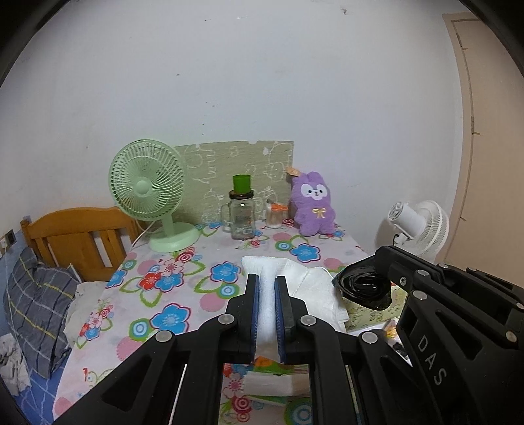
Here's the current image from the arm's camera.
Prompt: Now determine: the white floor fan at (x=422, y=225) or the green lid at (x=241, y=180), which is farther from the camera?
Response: white floor fan

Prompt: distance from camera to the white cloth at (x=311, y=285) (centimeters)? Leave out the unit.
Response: 14.0

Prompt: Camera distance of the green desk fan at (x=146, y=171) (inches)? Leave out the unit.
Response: 15.7

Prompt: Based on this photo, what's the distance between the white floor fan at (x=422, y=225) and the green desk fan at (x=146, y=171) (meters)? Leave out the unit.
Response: 0.946

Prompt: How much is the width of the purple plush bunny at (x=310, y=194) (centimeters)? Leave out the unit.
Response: 11.6

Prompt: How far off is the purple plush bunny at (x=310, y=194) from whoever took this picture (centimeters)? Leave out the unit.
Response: 62.2

